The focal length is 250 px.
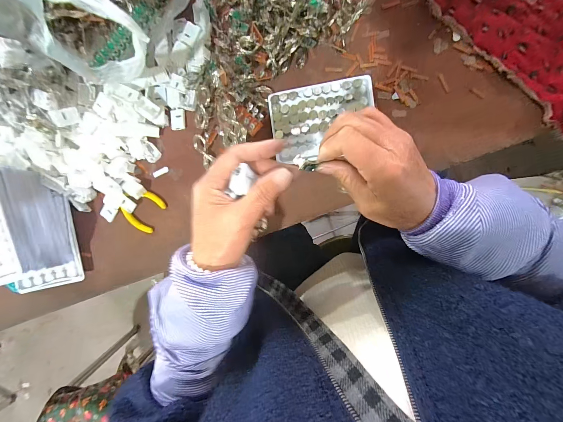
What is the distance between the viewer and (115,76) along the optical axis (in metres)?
0.282

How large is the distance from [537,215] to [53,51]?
496 millimetres

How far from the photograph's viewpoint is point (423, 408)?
17.7 cm

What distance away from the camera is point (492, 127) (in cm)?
30.1

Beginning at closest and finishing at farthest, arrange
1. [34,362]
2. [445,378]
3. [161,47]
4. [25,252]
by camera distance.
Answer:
[445,378], [25,252], [161,47], [34,362]

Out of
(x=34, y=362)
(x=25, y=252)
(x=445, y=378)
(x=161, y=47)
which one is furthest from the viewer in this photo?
(x=34, y=362)

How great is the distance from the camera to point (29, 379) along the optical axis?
126.1 cm

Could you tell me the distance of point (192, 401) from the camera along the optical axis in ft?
0.824

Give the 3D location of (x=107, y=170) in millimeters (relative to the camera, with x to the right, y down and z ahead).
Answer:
(-233, -53, 328)

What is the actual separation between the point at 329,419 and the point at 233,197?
19.1 centimetres

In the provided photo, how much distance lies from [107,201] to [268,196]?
25.6cm

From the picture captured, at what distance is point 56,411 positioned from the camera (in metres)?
0.657

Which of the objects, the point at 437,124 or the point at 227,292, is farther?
the point at 437,124

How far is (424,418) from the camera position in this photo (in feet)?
0.563

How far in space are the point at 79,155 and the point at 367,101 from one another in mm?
376

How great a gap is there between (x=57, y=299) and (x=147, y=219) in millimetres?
192

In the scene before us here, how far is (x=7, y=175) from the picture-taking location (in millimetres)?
288

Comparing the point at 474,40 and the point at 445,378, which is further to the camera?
the point at 474,40

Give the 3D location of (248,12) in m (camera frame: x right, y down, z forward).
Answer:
(-0.040, -0.242, 0.299)

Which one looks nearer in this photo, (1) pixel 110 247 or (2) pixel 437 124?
(2) pixel 437 124

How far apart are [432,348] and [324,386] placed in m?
0.095

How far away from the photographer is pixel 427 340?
0.688 ft

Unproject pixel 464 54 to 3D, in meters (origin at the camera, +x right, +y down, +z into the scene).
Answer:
(0.225, -0.193, 0.302)
